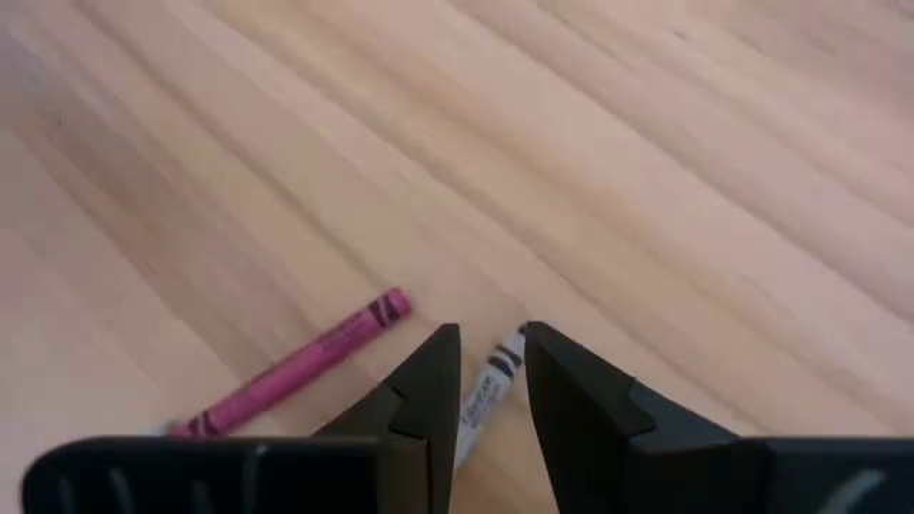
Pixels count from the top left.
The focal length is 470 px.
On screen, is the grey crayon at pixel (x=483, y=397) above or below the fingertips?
Below
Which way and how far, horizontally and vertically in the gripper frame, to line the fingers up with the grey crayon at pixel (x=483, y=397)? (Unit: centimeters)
0.2 cm to the left / 2.7 cm down
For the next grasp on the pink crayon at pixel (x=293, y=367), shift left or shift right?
Left
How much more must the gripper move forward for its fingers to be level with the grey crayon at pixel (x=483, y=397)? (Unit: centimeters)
Approximately 1.3 cm
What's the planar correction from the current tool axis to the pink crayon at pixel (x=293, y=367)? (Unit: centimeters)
5.8 cm to the left / 2.1 cm down
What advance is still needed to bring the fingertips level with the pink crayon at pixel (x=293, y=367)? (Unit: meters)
Approximately 0.020 m
